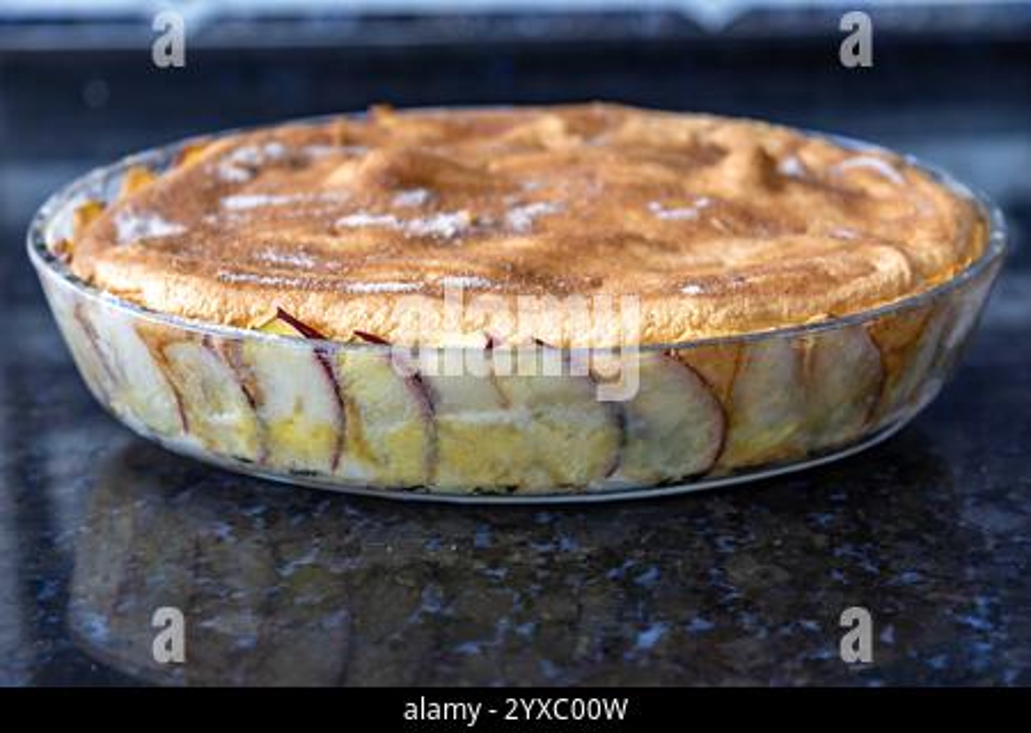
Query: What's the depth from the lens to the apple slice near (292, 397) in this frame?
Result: 732 millimetres
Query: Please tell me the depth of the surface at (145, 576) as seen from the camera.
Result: 736 millimetres
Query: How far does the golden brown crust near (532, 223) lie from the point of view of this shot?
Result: 831 millimetres
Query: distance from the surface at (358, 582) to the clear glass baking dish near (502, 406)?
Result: 66 millimetres
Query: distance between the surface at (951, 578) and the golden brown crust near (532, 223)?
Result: 188 millimetres
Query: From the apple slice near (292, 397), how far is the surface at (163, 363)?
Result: 45 millimetres
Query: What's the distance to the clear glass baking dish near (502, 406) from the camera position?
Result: 713 millimetres
